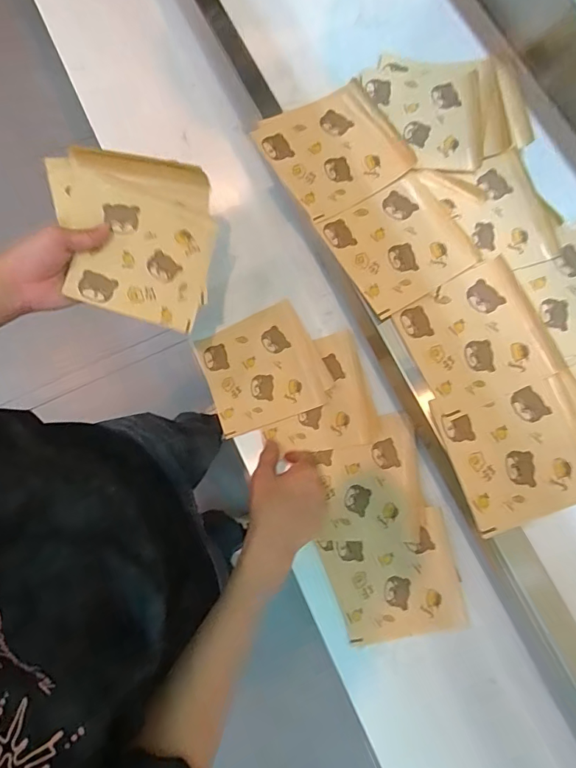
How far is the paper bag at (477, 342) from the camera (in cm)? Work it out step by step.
Endpoints: (444, 284), (509, 397)
True size ≈ 13.9 cm
Size in pixels = sqrt((509 - 444)^2 + (397 - 284)^2) = 130 px
Focal length ≈ 450 px
Depth = focal length * true size / size in pixels = 450 * 13.9 / 130 = 48.1 cm
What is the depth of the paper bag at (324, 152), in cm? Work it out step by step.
Endpoints: (281, 181), (382, 115)
True size ≈ 14.3 cm
Size in pixels = sqrt((382 - 281)^2 + (181 - 115)^2) = 121 px
Depth = focal length * true size / size in pixels = 450 * 14.3 / 121 = 53.2 cm
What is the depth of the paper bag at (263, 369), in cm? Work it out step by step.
Endpoints: (210, 393), (314, 345)
True size ≈ 15.3 cm
Size in pixels = sqrt((314 - 210)^2 + (393 - 345)^2) = 115 px
Depth = focal length * true size / size in pixels = 450 * 15.3 / 115 = 59.9 cm
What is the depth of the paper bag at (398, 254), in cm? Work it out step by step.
Endpoints: (347, 274), (447, 211)
True size ≈ 13.2 cm
Size in pixels = sqrt((447 - 347)^2 + (274 - 211)^2) = 118 px
Depth = focal length * true size / size in pixels = 450 * 13.2 / 118 = 50.3 cm
